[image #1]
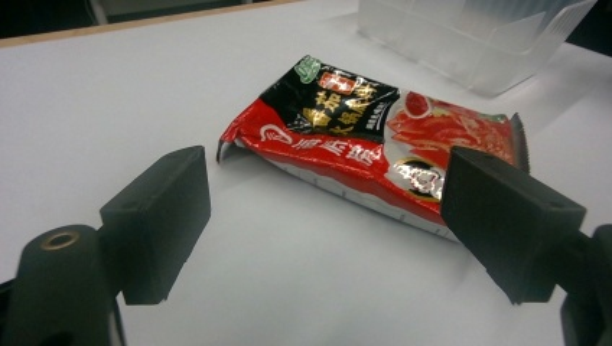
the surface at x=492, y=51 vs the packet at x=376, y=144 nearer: The packet at x=376, y=144
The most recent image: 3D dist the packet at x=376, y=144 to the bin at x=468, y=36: 0.20 meters
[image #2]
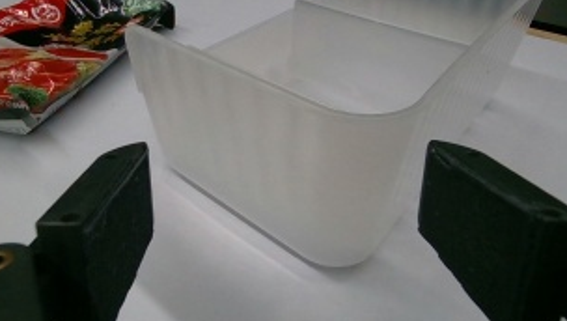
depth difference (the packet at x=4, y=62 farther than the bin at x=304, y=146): 0.11 meters
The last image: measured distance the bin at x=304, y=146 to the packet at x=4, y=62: 0.22 meters
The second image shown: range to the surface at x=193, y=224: 0.20 meters
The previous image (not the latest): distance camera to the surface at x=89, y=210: 0.19 meters
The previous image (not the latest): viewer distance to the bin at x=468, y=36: 0.32 meters
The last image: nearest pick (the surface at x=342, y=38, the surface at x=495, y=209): The surface at x=495, y=209
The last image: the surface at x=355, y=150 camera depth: 0.13 meters
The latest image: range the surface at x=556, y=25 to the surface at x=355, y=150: 1.79 meters
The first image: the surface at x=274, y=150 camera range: 0.21 meters
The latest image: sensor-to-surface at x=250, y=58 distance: 0.26 meters
